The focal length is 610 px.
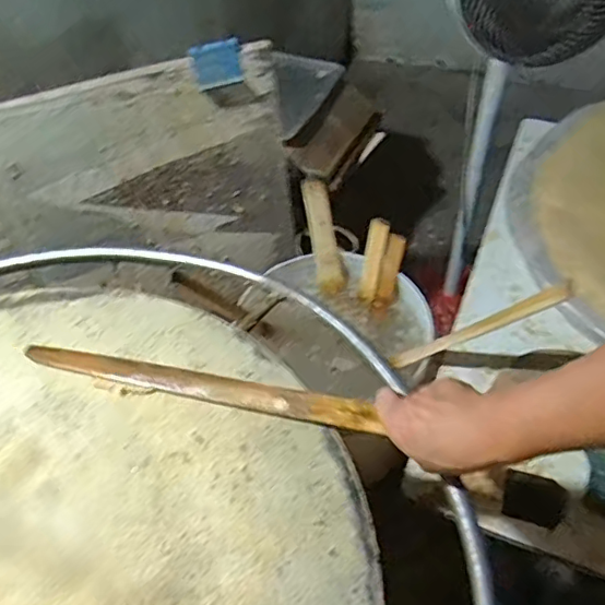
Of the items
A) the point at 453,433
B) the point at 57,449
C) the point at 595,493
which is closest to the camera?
the point at 453,433

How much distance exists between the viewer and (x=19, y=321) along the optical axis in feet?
2.21

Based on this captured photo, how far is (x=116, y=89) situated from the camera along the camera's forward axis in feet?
2.73

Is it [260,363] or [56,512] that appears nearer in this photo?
[56,512]

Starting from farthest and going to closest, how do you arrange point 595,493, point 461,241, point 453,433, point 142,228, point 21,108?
point 461,241 → point 142,228 → point 21,108 → point 595,493 → point 453,433

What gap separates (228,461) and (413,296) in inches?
17.70

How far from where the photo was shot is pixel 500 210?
1018 millimetres

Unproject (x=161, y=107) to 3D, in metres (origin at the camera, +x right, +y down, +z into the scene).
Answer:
(-0.200, -0.276, 0.864)

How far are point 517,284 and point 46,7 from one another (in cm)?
93.9

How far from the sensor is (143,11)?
129.6 centimetres

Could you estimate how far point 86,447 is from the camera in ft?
1.88

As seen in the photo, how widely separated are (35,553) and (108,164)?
22.13 inches

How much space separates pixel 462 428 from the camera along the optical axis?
1.616 ft

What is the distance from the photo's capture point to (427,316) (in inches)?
34.56

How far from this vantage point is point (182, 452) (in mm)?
565

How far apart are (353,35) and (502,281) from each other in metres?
2.11

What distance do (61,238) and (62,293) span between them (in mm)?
238

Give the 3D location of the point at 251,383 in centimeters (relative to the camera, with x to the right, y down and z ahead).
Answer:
(-5.0, 8.1, 60.6)

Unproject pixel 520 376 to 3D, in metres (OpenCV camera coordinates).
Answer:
(0.289, 0.098, 0.809)

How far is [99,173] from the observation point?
895 millimetres

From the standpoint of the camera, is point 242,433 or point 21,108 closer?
point 242,433

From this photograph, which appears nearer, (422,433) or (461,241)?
(422,433)

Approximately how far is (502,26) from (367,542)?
82.5 centimetres
